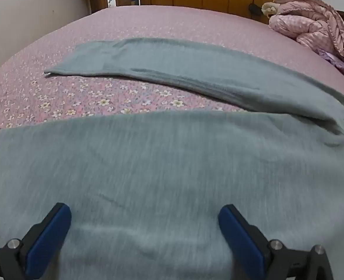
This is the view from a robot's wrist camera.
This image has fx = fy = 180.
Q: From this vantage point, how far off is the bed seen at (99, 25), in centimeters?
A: 56.0
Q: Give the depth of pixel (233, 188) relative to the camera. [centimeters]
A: 13.5
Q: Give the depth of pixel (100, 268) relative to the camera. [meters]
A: 0.087
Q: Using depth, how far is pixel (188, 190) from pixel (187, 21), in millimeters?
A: 701
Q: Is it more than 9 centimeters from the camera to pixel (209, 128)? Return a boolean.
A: true
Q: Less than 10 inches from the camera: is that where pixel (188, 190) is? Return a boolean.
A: true
